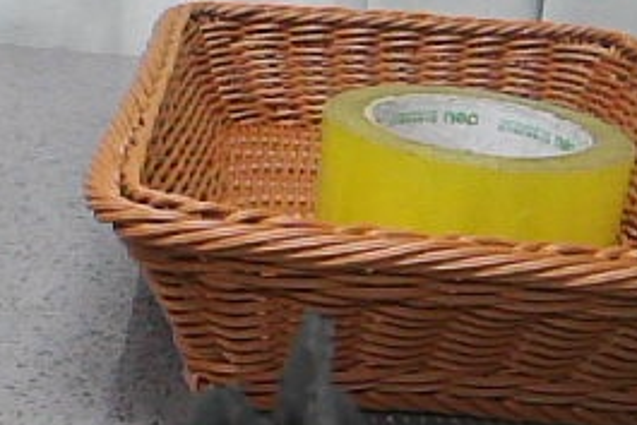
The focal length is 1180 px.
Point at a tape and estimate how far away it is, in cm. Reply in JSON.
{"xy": [441, 162], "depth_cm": 37.6}
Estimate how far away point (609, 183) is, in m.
0.39
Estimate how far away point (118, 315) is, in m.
0.40
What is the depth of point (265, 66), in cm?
60.4
